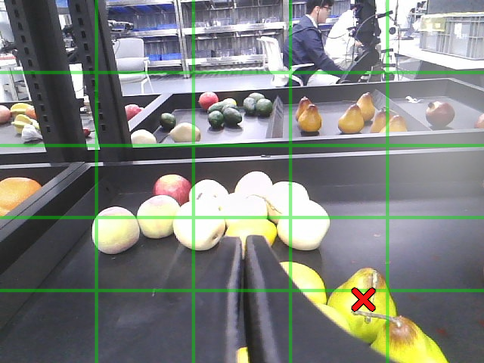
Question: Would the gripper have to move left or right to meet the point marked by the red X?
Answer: right

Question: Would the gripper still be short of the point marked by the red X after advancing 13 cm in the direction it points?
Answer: yep

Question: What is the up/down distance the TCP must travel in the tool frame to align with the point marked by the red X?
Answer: 20.1 cm down

